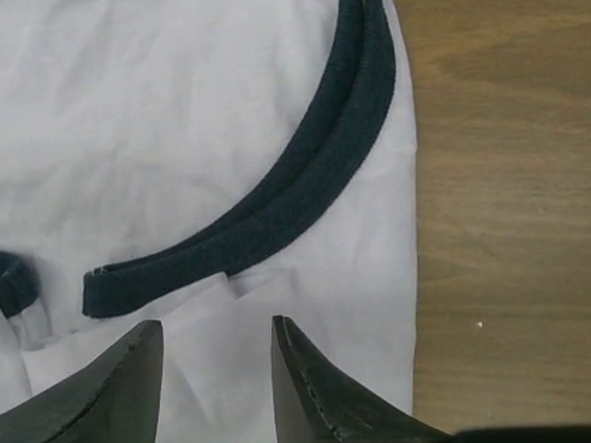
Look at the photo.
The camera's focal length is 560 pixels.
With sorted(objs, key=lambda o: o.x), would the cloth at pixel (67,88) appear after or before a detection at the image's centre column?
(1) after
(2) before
(2)
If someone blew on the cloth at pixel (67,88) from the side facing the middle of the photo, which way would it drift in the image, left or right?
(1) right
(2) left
(2)
